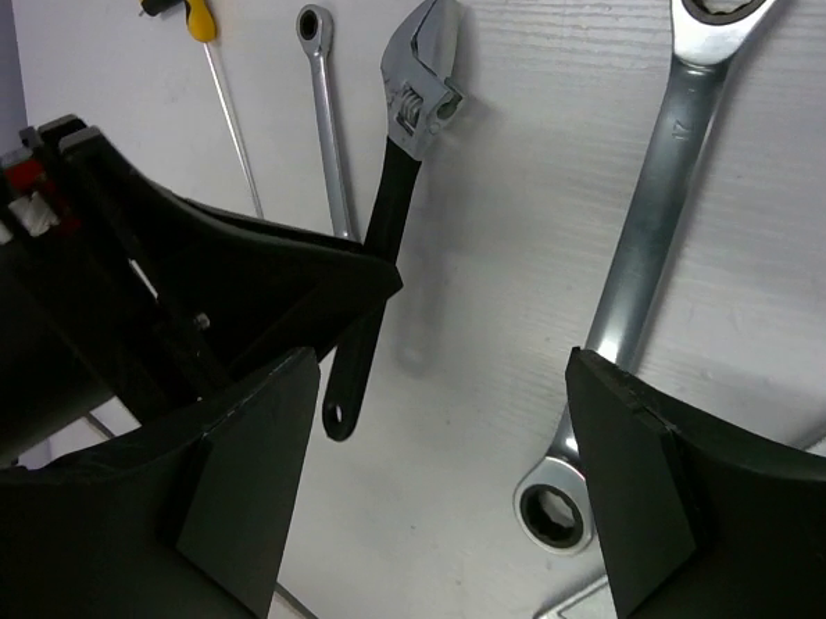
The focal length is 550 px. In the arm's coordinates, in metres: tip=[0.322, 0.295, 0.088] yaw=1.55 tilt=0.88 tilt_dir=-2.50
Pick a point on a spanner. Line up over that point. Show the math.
Spanner: at (315, 21)
Spot straight below the gripper: (567, 303)
Error right in the image ≈ -0.126 m
Error up in the image ≈ 0.121 m
Image right, in the arm's axes = (cos(yaw), sin(yaw)) = (cos(1.55), sin(1.55)) = (0.021, 1.000)
Image up, in the arm's axes = (-sin(yaw), cos(yaw)) = (-1.000, 0.021)
Move = error right * image right + error up * image up = -0.126 * (0.021, 1.000) + 0.121 * (-1.000, 0.021) = (-0.124, -0.123) m
Goal = tip + move = (0.322, 0.295) + (-0.124, -0.123) = (0.198, 0.172) m
Length of the move = sqrt((-0.124)^2 + (-0.123)^2) = 0.175 m
Already lined up (within 0.02 m)? 0.175 >= 0.02, so no
